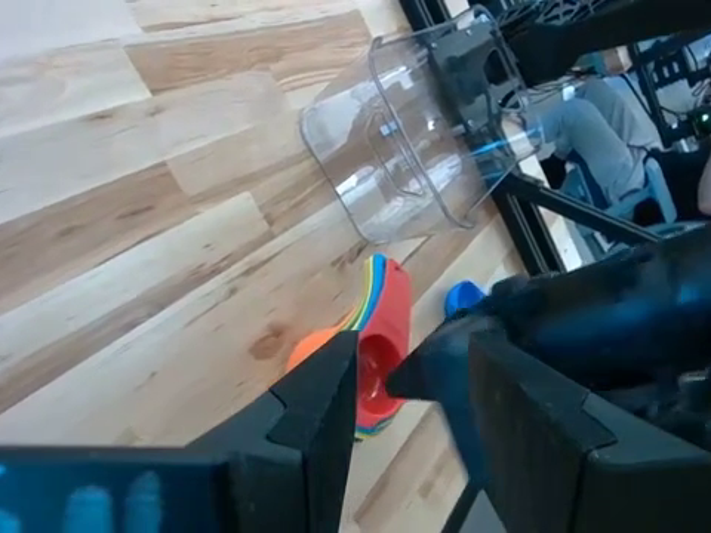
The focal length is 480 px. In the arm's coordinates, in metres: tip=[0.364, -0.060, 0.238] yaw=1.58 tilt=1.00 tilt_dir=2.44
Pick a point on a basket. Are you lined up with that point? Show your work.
Basket: pixel (396, 141)
Going straight down, the gripper lands at: (87, 404)
Offset right in the image ≈ 0.152 m
Offset up in the image ≈ 0.201 m
Image right, in the arm's axes = (cos(yaw), sin(yaw)) = (cos(1.58), sin(1.58)) = (-0.009, 1.000)
Image up, in the arm's axes = (-sin(yaw), cos(yaw)) = (-1.000, -0.009)
Move = offset right · image right + offset up · image up = 0.152 · (-0.009, 1.000) + 0.201 · (-1.000, -0.009) = (-0.202, 0.150) m
Target = tip + move = (0.364, -0.060) + (-0.202, 0.150) = (0.162, 0.090) m
Length of the move = √((-0.202)² + 0.150²) = 0.252 m
Lined up (within 0.02 m)? 0.252 ≥ 0.02, so no
